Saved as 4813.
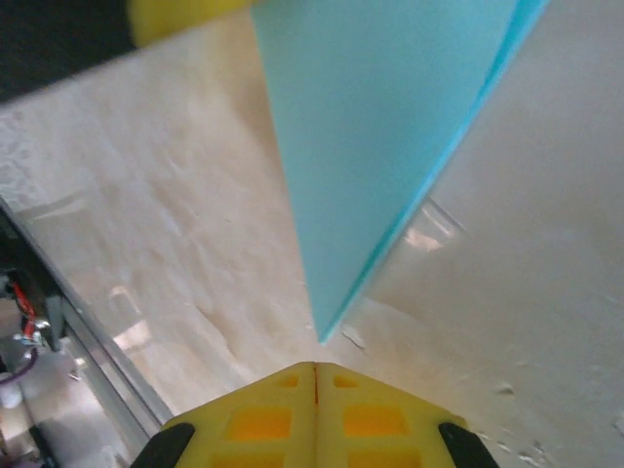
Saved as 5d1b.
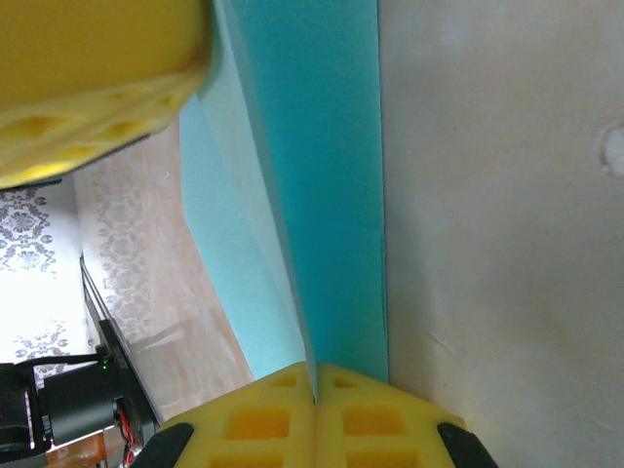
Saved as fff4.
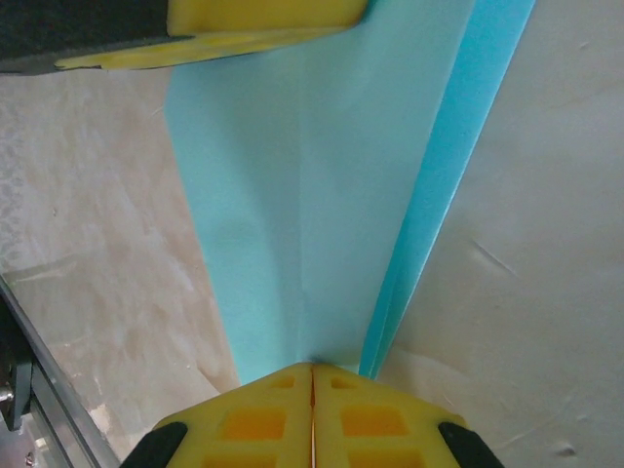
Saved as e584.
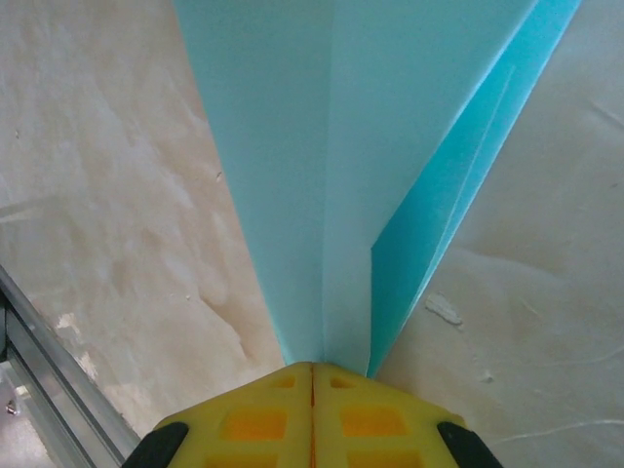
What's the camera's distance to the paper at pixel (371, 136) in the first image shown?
Approximately 0.077 metres.

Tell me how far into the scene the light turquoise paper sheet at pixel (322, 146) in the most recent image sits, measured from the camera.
Approximately 0.087 metres.

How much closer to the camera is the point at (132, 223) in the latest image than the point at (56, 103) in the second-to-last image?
0.069 metres.

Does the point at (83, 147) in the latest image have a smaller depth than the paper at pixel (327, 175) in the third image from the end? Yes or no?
No.

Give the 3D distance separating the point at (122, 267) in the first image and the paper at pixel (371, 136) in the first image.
Approximately 0.155 metres.

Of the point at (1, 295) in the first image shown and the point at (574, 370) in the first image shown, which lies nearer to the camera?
The point at (574, 370) in the first image shown.

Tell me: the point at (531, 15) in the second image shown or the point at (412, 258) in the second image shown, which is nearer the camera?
The point at (531, 15) in the second image shown.

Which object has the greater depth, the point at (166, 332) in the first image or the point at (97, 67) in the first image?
The point at (166, 332) in the first image.

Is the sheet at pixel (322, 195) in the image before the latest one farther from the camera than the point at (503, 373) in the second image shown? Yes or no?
Yes.

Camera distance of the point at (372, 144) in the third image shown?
Approximately 0.086 metres.

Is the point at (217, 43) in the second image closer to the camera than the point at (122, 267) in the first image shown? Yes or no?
Yes.

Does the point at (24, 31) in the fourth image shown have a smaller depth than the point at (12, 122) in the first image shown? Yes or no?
Yes.

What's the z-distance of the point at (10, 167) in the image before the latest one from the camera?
Approximately 0.264 metres.

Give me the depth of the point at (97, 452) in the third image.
Approximately 0.202 metres.

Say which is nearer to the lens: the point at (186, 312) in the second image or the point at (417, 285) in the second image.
The point at (417, 285) in the second image.

